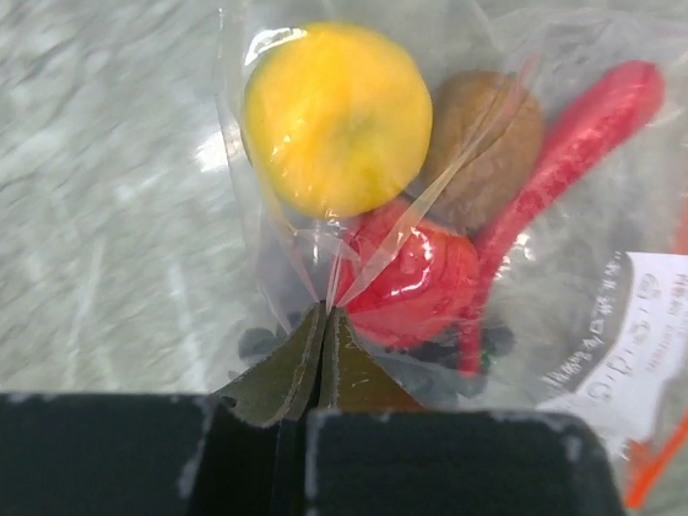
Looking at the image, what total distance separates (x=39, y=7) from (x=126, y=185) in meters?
0.088

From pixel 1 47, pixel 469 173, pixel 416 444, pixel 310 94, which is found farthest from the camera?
pixel 1 47

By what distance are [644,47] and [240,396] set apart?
0.827 ft

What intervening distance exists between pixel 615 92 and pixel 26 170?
28.3 centimetres

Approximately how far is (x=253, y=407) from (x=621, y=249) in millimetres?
242

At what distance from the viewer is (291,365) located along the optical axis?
3.75 inches

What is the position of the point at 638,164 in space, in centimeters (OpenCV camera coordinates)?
(15.1, -4.8, 24.2)

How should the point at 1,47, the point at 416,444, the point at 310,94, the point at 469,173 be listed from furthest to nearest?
the point at 1,47, the point at 469,173, the point at 310,94, the point at 416,444

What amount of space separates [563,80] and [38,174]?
266mm

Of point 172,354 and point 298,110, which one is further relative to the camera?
point 172,354

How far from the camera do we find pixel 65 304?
0.264 metres

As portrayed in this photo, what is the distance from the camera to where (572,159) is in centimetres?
21.1

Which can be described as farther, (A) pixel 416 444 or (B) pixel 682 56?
(B) pixel 682 56

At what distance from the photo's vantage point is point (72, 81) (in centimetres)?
23.2

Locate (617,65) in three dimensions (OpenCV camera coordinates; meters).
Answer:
(0.131, -0.092, 0.227)

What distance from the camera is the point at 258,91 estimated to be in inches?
6.93

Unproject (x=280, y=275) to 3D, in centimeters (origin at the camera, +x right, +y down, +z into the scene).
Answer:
(-3.4, 0.9, 25.8)

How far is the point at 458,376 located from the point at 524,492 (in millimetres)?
240

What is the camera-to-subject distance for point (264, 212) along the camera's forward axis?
25.0cm

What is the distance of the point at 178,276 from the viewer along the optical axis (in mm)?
260

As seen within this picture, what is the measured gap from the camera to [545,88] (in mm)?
229

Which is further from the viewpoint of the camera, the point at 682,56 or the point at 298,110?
the point at 682,56

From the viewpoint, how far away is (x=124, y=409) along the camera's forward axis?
3.4 cm
